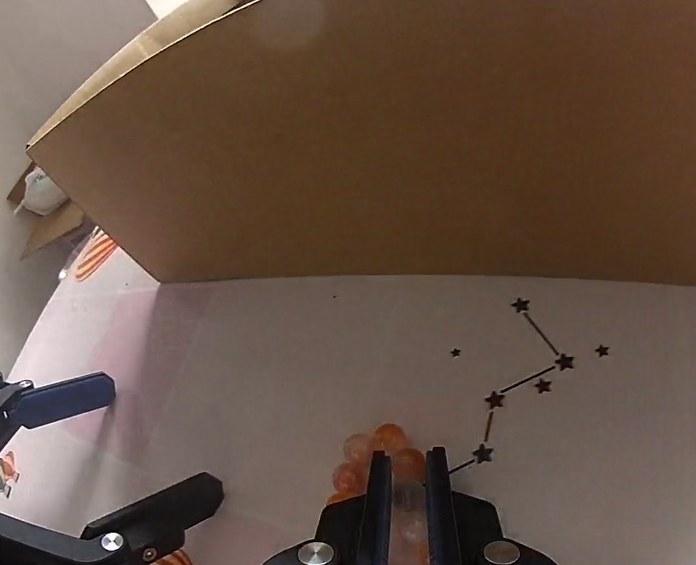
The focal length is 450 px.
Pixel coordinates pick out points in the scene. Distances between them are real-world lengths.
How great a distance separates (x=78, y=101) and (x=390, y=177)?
0.179 meters

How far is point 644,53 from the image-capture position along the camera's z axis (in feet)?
0.218

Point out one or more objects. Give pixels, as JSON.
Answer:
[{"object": "bracelet", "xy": [381, 444]}]

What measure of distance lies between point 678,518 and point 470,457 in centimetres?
6.2

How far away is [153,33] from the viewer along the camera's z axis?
0.732 ft

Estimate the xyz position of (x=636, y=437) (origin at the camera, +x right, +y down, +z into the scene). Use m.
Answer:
(0.077, 0.040, 0.098)

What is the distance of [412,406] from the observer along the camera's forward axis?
13.4 cm

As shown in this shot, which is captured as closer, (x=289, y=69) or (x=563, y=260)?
(x=289, y=69)

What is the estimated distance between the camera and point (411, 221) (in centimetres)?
13.8

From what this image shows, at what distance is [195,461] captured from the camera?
15.8 centimetres

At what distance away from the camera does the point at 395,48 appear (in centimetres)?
8.8

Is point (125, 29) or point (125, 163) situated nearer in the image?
point (125, 163)

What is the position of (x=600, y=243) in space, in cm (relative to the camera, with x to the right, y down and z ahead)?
(7.3, -1.4, 11.7)

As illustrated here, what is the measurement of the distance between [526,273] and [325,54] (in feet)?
0.309

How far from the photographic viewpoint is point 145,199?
17.0 cm

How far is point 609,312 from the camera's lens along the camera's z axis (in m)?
0.123

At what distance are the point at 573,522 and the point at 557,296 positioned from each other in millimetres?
72

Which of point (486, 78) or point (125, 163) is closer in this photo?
point (486, 78)
